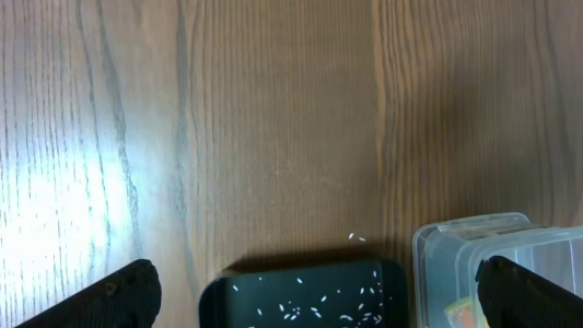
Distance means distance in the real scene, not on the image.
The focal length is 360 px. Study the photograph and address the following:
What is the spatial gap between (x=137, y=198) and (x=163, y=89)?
10.4 centimetres

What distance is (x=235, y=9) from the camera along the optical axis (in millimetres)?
341

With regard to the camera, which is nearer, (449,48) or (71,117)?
(71,117)

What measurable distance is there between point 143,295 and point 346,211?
0.288 metres

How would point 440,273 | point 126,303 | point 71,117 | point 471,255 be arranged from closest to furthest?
point 126,303, point 471,255, point 71,117, point 440,273

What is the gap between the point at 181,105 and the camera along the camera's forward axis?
0.338m

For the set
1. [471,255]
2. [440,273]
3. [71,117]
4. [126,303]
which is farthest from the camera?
[440,273]

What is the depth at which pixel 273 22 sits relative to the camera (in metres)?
0.346

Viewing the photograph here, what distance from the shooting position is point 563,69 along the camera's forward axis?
39.3 centimetres

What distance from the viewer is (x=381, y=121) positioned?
0.366 metres

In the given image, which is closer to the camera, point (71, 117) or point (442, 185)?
point (71, 117)

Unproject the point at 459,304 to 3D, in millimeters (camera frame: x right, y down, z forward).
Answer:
(166, 138, 341)

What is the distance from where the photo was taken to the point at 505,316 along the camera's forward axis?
3.22 inches

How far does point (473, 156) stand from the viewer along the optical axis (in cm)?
38.1

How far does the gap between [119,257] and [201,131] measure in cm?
13.6

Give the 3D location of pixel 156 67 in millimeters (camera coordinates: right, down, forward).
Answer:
(-124, -90, 334)

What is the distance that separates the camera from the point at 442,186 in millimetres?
377

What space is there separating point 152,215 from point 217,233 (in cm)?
6.1

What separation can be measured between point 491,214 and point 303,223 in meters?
0.213

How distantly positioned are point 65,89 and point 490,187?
1.437 ft

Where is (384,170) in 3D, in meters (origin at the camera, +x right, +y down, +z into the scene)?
(0.098, 0.006, 0.368)

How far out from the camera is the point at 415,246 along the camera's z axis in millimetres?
372

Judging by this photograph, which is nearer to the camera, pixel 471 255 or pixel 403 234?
pixel 471 255
